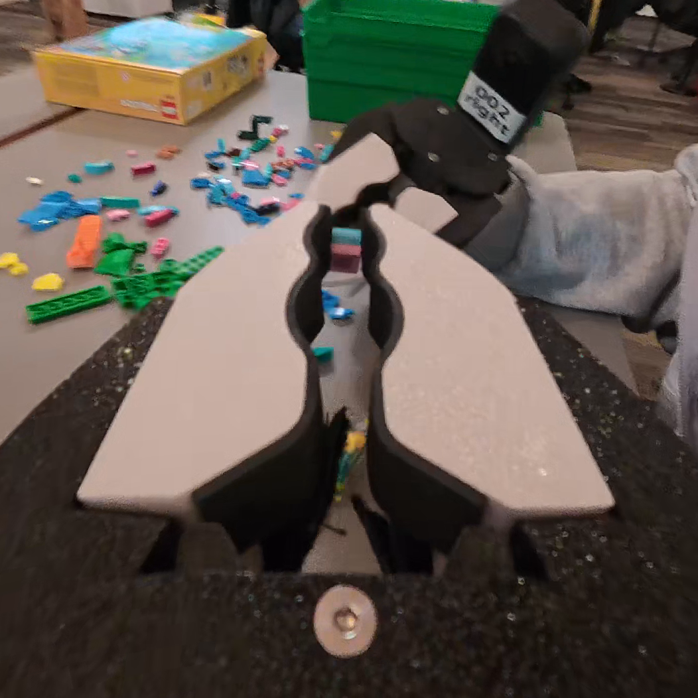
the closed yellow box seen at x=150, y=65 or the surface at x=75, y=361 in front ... the surface at x=75, y=361
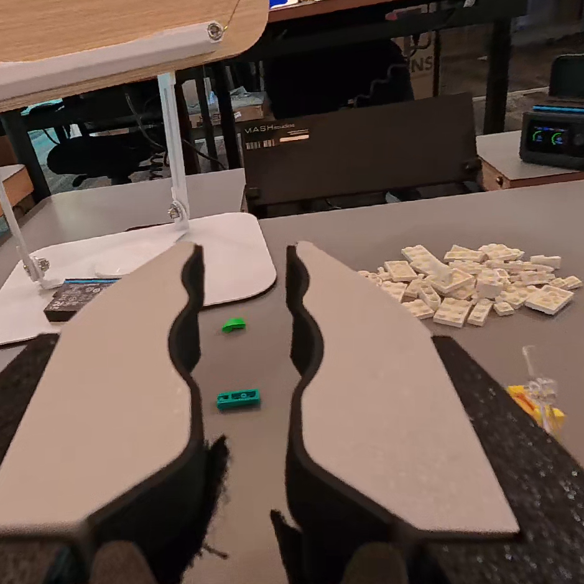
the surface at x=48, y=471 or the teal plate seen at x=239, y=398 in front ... the surface at x=48, y=471
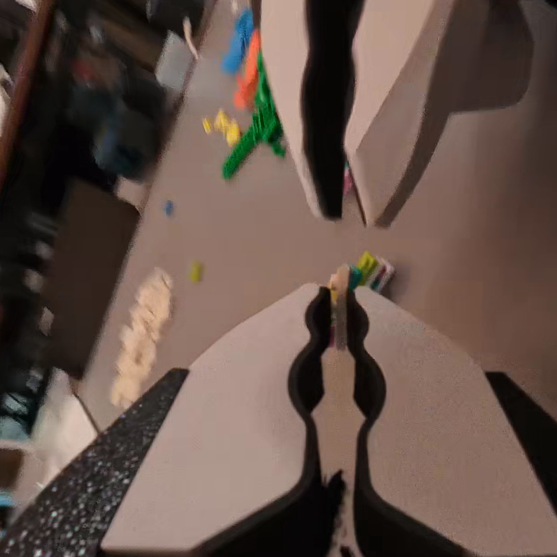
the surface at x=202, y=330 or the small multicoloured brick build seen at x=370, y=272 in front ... the small multicoloured brick build seen at x=370, y=272
